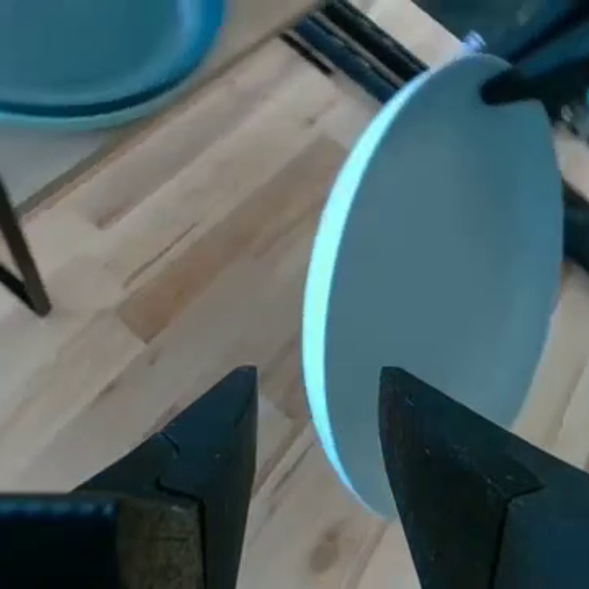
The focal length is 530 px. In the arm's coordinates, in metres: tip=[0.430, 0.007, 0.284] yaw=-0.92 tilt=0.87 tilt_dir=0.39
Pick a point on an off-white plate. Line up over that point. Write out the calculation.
Off-white plate: at (434, 277)
Going straight down, the gripper lands at: (171, 519)
Offset right in the image ≈ 0.093 m
Offset up in the image ≈ 0.090 m
Image right, in the arm's axes = (cos(yaw), sin(yaw)) = (cos(-0.92), sin(-0.92)) = (0.606, -0.796)
Image up, in the arm's axes = (-sin(yaw), cos(yaw)) = (0.796, 0.606)
Move = offset right * image right + offset up * image up = 0.093 * (0.606, -0.796) + 0.090 * (0.796, 0.606) = (0.128, -0.019) m
New position = tip + move = (0.430, 0.007) + (0.128, -0.019) = (0.558, -0.012) m
Length of the move = sqrt(0.128^2 + (-0.019)^2) = 0.129 m
Lined up before moving (within 0.02 m)? 0.129 >= 0.02, so no
